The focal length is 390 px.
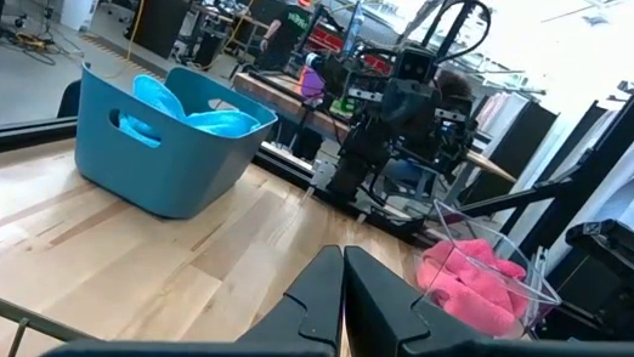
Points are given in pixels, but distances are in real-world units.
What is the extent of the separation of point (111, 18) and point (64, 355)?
6.335m

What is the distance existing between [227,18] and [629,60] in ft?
15.503

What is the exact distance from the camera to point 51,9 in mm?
4606

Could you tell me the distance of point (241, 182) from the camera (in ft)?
2.116

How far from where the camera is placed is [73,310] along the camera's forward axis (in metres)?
0.279

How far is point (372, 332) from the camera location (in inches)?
2.94

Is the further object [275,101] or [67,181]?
[275,101]

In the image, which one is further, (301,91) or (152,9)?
(152,9)

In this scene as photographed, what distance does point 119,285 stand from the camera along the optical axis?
0.322 metres

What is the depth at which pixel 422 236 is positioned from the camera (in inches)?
29.72

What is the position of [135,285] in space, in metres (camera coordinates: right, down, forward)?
(-0.157, 0.093, 0.331)

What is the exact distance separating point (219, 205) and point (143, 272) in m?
0.194

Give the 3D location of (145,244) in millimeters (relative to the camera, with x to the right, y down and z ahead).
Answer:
(-172, 66, 387)

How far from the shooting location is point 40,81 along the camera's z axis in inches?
115.92

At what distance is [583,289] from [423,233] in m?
2.571

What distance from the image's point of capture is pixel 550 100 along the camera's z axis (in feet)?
15.600

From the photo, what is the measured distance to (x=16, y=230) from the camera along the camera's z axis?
1.063 feet

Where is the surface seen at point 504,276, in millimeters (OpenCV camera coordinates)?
(268, 140, 558)

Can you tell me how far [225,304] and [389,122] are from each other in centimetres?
33.0

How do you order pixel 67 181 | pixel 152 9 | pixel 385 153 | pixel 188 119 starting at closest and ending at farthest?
pixel 67 181, pixel 188 119, pixel 385 153, pixel 152 9

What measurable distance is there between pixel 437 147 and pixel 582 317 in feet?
1.657

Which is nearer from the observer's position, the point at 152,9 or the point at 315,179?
the point at 315,179

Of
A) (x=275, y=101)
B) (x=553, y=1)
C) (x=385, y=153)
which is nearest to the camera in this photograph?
(x=385, y=153)
